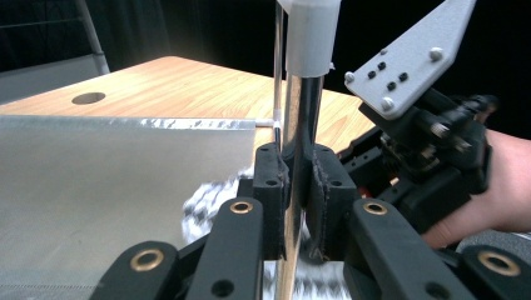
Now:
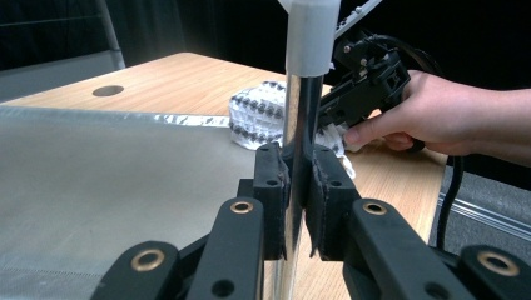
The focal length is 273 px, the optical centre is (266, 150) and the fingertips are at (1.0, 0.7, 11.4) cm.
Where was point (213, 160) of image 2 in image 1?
[206, 164]
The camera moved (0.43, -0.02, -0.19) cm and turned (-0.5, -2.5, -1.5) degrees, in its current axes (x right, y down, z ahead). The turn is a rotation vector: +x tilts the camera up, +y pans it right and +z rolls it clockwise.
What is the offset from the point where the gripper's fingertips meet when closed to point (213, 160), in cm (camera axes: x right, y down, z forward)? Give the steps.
Match in image 1: (206, 164)
Lens distortion: small
Corrected for the turn = (206, 164) rotated by (0.5, 2.5, 1.5) degrees = (218, 160)
Disparity in x = 218 − 213 = 5 px, too small to triangulate
Depth by eye ≈ 31.3 cm
Right of the camera = (x − centre x) × depth ÷ focal length = (213 − 266) × 31.3 ÷ 273 = -6.1 cm
Down from the camera = (y − centre y) × depth ÷ focal length = (160 − 150) × 31.3 ÷ 273 = 1.1 cm
From the fingertips = (right, down, depth) − fingertips = (-6.1, 1.1, 31.3) − (1.0, 0.7, 11.4) = (-7.1, 0.4, 19.9) cm
Would closing now pinch that exact spot? no
